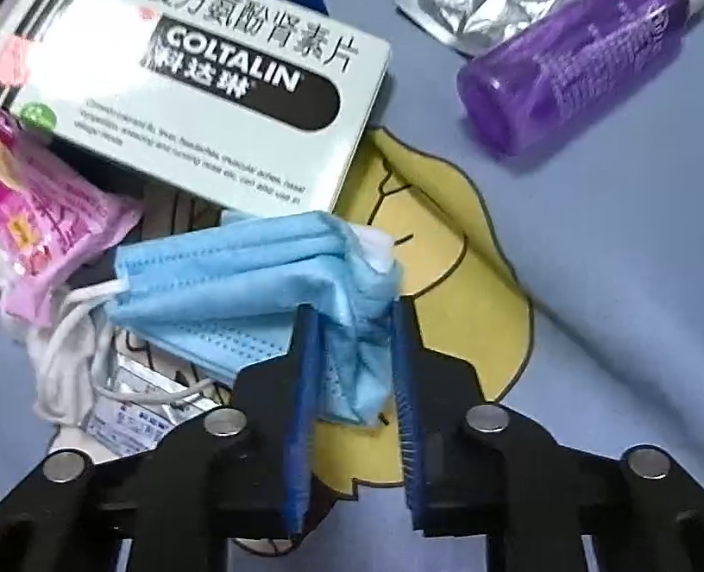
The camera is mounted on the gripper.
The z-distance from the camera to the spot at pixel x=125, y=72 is 14.0 centimetres.
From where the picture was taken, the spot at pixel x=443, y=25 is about 18.2 centimetres away.
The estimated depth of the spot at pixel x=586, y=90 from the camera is 14.0 centimetres.
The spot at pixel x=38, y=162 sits 16.3 centimetres from the camera.
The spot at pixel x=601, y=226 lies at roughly 13.7 centimetres from the camera.
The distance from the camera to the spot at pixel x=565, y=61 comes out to 13.4 centimetres.
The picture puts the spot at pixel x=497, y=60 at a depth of 14.0 centimetres.
